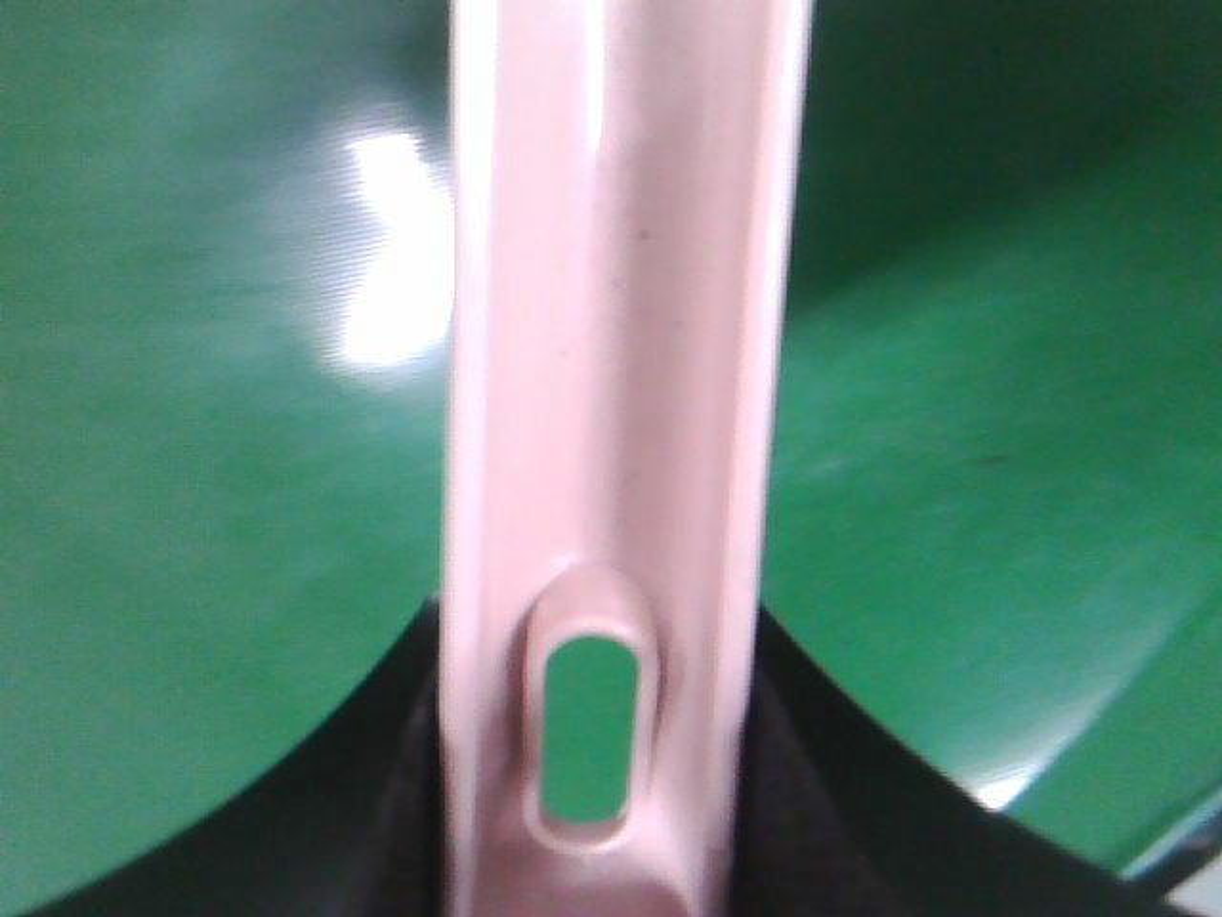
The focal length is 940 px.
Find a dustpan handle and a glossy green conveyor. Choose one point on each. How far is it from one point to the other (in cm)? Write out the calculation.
Dustpan handle: at (625, 128), depth ≈ 10.6 cm
Glossy green conveyor: at (995, 530), depth ≈ 20.3 cm
Offset across the image ≈ 10.0 cm
Depth offset = 20.3 - 10.6 = 9.7 cm
Straight-line distance = √(offset across the image² + depth offset²) = √(10.0² + 9.7²) = 13.9 cm
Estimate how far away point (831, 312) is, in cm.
18.4
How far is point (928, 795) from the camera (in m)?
0.074
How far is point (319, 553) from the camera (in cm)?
22.2
